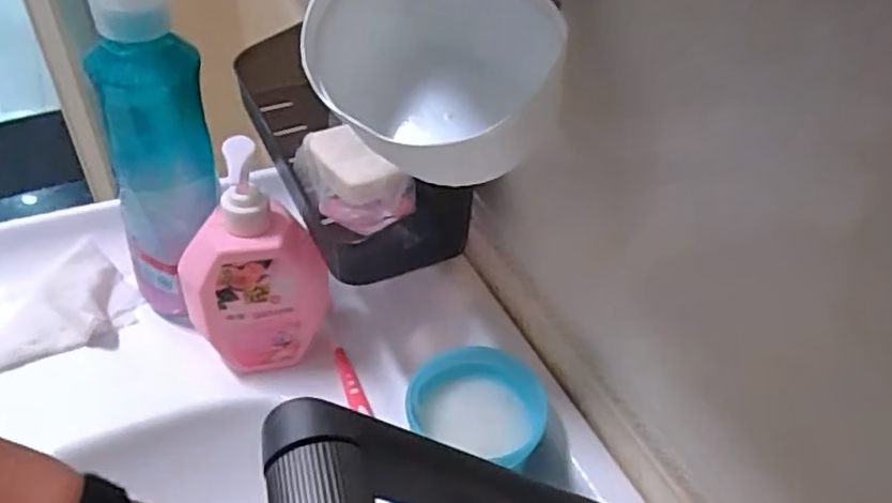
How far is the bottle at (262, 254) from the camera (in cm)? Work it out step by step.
Edges: (222, 150), (323, 320)
Actual size: about 13.7 cm
Size in the image = sqrt((323 - 222)^2 + (320 - 150)^2) = 198 px
Focal length: about 690 px
Depth = focal length * actual size / size in the image = 690 * 13.7 / 198 = 47.7 cm
